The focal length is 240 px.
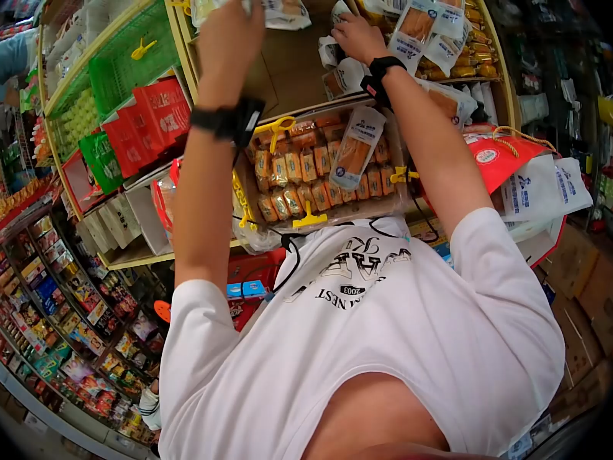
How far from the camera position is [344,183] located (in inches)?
22.20

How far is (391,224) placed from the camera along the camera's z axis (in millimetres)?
530

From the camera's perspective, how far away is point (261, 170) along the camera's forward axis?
23.28 inches

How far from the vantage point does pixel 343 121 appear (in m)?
0.58

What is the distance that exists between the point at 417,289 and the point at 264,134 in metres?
0.57

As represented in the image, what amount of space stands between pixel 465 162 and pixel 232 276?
1485mm

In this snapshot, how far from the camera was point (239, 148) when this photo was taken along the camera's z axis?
30.0 centimetres

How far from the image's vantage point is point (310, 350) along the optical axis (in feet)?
0.65

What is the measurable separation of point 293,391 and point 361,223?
0.43 meters

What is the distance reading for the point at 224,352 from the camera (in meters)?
0.22

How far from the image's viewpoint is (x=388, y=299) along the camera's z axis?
0.22 metres

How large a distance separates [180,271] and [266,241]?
33.8 cm

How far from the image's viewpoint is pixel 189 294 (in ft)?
0.77

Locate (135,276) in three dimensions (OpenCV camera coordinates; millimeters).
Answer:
(-1572, 464, 1735)

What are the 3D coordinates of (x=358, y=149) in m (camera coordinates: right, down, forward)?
(0.126, -0.192, 0.533)

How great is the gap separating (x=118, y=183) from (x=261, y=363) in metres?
0.72

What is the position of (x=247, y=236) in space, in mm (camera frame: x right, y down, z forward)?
(-148, 17, 581)
